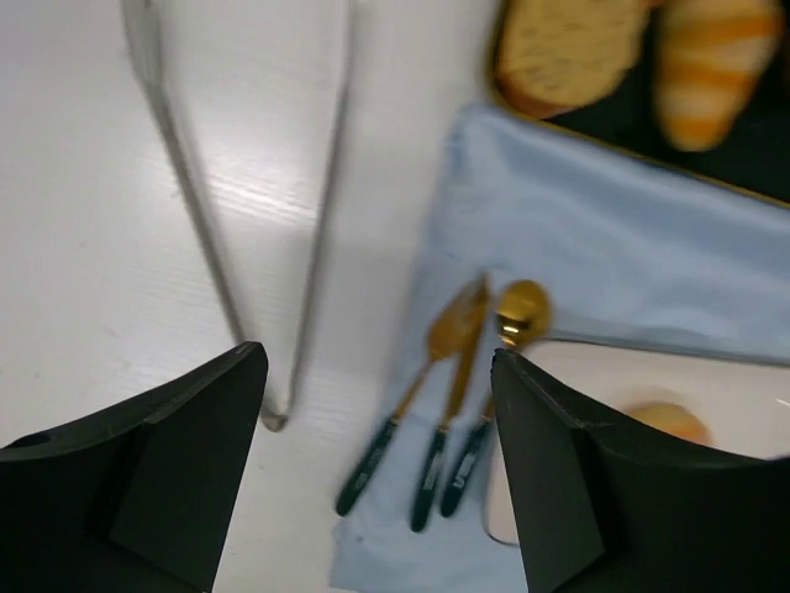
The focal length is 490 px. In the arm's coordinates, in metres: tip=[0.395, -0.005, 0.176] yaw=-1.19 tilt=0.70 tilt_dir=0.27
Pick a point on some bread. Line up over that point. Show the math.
Bread: pixel (565, 50)
Spot straight below the gripper: (365, 276)
Offset right in the image ≈ 0.113 m
Offset up in the image ≈ 0.131 m
Image right, in the arm's axes = (cos(yaw), sin(yaw)) = (cos(-1.19), sin(-1.19)) = (0.372, -0.928)
Image up, in the arm's axes = (-sin(yaw), cos(yaw)) = (0.928, 0.372)
Move = offset right * image right + offset up * image up = 0.113 * (0.372, -0.928) + 0.131 * (0.928, 0.372) = (0.164, -0.056) m
Goal = tip + move = (0.395, -0.005) + (0.164, -0.056) = (0.559, -0.061) m
Distance to move = sqrt(0.164^2 + (-0.056)^2) = 0.173 m
Lined up before moving (within 0.02 m)? 0.173 >= 0.02, so no
